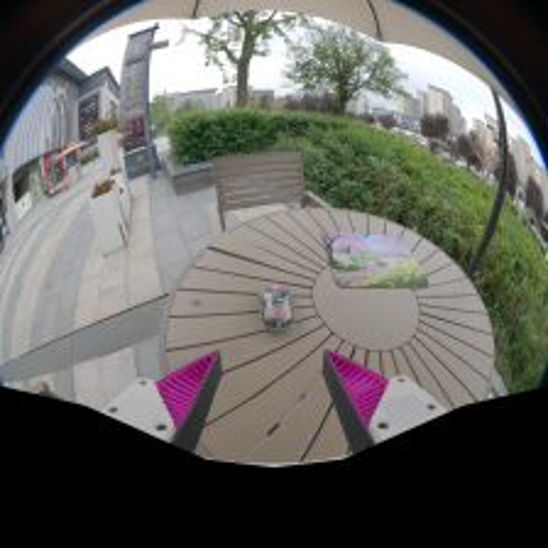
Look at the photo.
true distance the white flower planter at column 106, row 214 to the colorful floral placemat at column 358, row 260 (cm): 229
